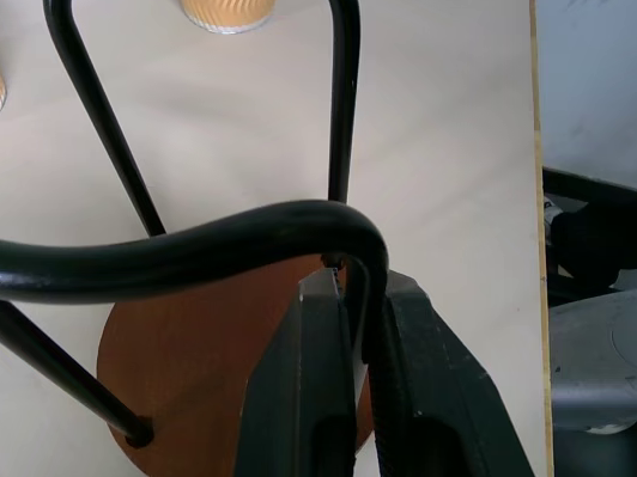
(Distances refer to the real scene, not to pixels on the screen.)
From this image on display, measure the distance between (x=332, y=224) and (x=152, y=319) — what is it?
0.434 feet

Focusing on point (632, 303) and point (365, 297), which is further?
point (632, 303)

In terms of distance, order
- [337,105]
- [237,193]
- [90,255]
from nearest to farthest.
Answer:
1. [90,255]
2. [337,105]
3. [237,193]

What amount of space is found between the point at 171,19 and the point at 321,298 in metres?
0.25

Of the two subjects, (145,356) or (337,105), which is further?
(145,356)

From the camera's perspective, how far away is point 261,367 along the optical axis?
2.67 inches

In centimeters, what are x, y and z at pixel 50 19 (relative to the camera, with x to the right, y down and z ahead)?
(-5.6, -4.6, 9.6)

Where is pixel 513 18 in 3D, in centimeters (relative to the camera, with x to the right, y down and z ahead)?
(12.0, -13.7, 29.7)

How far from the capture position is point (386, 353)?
0.234 ft

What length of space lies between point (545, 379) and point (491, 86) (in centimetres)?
16.1

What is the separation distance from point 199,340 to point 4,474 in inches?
3.04

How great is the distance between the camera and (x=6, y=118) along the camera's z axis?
22.4cm

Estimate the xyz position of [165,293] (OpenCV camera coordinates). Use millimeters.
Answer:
(-18, 6, 54)

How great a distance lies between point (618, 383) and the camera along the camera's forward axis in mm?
312

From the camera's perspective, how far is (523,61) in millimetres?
280

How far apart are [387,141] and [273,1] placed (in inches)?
4.43

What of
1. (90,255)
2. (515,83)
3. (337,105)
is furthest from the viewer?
(515,83)

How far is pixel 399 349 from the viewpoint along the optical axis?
0.224ft

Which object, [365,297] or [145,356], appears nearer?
[365,297]

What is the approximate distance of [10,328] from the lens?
0.08 meters

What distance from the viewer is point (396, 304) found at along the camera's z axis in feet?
0.25

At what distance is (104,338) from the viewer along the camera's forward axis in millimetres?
167

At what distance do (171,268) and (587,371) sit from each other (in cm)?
35.1
